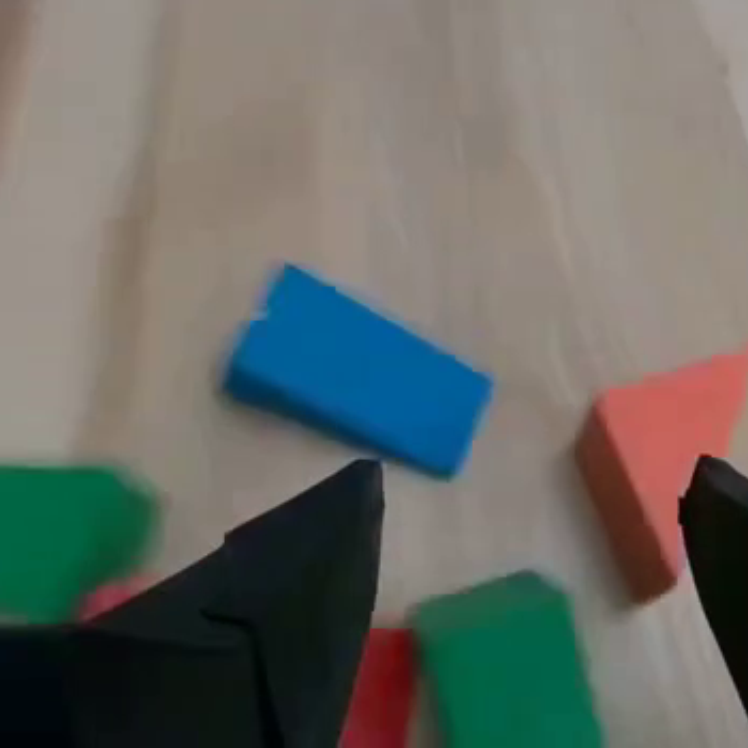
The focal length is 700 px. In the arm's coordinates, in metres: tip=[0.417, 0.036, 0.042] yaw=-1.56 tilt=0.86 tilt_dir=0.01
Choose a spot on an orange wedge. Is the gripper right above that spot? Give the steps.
Orange wedge: at (663, 469)
Spot straight below the gripper: (522, 562)
Error right in the image: about 0.029 m
Error up in the image: about 0.015 m
Image right, in the arm's axes = (cos(yaw), sin(yaw)) = (cos(-1.56), sin(-1.56)) = (0.011, -1.000)
Image up, in the arm's axes = (-sin(yaw), cos(yaw)) = (1.000, 0.011)
Move = error right * image right + error up * image up = 0.029 * (0.011, -1.000) + 0.015 * (1.000, 0.011) = (0.015, -0.029) m
Target = tip + move = (0.417, 0.036) + (0.015, -0.029) = (0.432, 0.007) m
Length of the move = sqrt(0.015^2 + (-0.029)^2) = 0.033 m
Lined up (within 0.02 m)? 0.033 >= 0.02, so no
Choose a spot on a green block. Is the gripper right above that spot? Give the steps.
Green block: at (507, 661)
Spot straight below the gripper: (522, 562)
Error right in the image: about -0.005 m
Error up in the image: about -0.023 m
Image right, in the arm's axes = (cos(yaw), sin(yaw)) = (cos(-1.56), sin(-1.56)) = (0.011, -1.000)
Image up, in the arm's axes = (-sin(yaw), cos(yaw)) = (1.000, 0.011)
Move = error right * image right + error up * image up = -0.005 * (0.011, -1.000) + (-0.023) * (1.000, 0.011) = (-0.023, 0.005) m
Target = tip + move = (0.417, 0.036) + (-0.023, 0.005) = (0.394, 0.041) m
Length of the move = sqrt((-0.023)^2 + 0.005^2) = 0.024 m
Lined up (within 0.02 m)? 0.024 >= 0.02, so no
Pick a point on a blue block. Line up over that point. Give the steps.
Blue block: at (357, 372)
Spot straight below the gripper: (522, 562)
Error right in the image: about -0.037 m
Error up in the image: about 0.036 m
Image right, in the arm's axes = (cos(yaw), sin(yaw)) = (cos(-1.56), sin(-1.56)) = (0.011, -1.000)
Image up, in the arm's axes = (-sin(yaw), cos(yaw)) = (1.000, 0.011)
Move = error right * image right + error up * image up = -0.037 * (0.011, -1.000) + 0.036 * (1.000, 0.011) = (0.036, 0.037) m
Target = tip + move = (0.417, 0.036) + (0.036, 0.037) = (0.453, 0.073) m
Length of the move = sqrt(0.036^2 + 0.037^2) = 0.052 m
Already lined up (within 0.02 m)? 0.052 >= 0.02, so no
